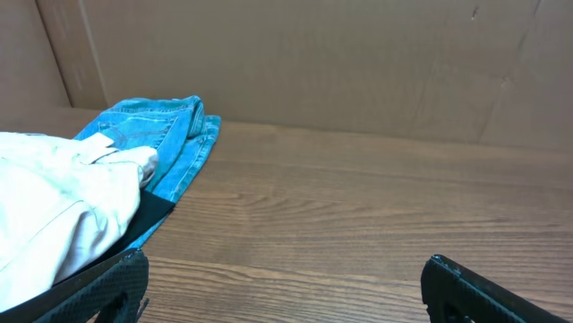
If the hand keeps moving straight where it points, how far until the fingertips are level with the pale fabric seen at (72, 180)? approx. 21.4cm
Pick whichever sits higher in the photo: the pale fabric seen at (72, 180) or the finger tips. the pale fabric seen at (72, 180)
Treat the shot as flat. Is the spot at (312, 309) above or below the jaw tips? below
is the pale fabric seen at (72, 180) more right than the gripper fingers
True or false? false
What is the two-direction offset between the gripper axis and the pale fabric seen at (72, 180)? 24.4cm left, then 9.1cm down
